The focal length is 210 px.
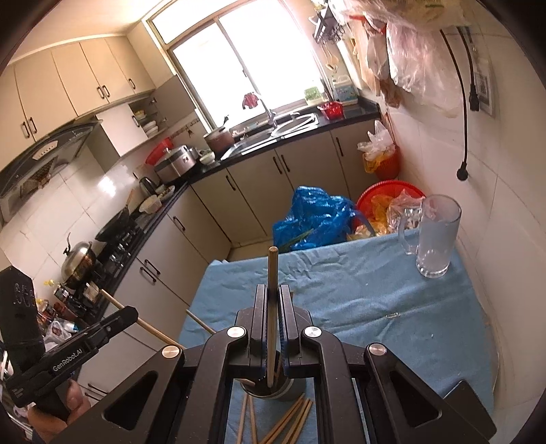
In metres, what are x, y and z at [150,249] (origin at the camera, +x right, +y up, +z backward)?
(-0.695, -0.080, -1.088)

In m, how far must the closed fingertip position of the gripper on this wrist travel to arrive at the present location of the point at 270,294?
0.01

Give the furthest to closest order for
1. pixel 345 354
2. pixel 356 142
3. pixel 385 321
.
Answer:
pixel 356 142 → pixel 385 321 → pixel 345 354

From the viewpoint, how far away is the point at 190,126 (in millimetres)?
1684

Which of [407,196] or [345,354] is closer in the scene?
[345,354]

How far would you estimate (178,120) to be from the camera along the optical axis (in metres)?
1.64

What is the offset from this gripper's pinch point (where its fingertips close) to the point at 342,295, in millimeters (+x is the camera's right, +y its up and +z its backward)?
(151, -86, -275)

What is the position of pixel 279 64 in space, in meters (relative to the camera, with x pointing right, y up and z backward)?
(0.089, 1.428, -1.306)

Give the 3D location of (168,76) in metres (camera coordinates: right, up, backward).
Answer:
(-0.918, 1.454, -1.333)

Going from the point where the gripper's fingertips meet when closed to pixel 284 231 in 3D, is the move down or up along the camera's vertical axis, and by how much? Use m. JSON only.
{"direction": "up", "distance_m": 0.054}

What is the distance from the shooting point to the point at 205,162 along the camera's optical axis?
154.9cm

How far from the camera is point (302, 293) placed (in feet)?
1.48

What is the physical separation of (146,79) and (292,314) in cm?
222.9

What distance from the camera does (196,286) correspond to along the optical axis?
4.562ft

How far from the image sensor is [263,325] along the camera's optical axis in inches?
3.42

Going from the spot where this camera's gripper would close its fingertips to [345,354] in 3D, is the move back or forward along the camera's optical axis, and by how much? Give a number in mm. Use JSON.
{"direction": "back", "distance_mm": 63}

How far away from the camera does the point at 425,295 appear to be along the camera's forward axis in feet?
1.01

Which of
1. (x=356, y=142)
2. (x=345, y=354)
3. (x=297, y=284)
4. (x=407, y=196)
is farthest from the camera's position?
(x=356, y=142)

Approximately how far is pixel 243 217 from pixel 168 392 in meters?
1.66

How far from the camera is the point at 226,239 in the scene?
1865mm

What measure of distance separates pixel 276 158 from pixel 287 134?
175mm

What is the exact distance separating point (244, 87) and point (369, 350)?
6.509ft

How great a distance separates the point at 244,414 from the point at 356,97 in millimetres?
1784

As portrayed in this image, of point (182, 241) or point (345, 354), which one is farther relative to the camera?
point (182, 241)

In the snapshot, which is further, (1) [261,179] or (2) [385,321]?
(1) [261,179]

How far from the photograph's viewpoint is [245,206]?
1.60m

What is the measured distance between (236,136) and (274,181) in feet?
2.21
